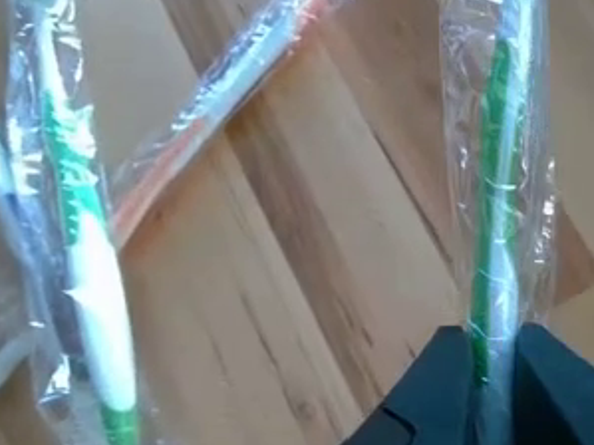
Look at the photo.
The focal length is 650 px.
Q: Depth of the point at (430, 112) from the viewer?
A: 92 millimeters B: 214 millimeters C: 141 millimeters
A: B
Q: Is the point at (197, 396) or the green-handled toothbrush at pixel (495, 118) the nearer one?
A: the green-handled toothbrush at pixel (495, 118) B: the point at (197, 396)
A: A
Q: Need the camera-distance difference: the point at (60, 400) minus the point at (497, 223).
A: 93 millimeters B: 205 millimeters C: 449 millimeters D: 42 millimeters
A: A
Q: For this image, determine the depth of the point at (28, 356).
A: 388 millimeters B: 118 millimeters C: 214 millimeters D: 65 millimeters
A: C
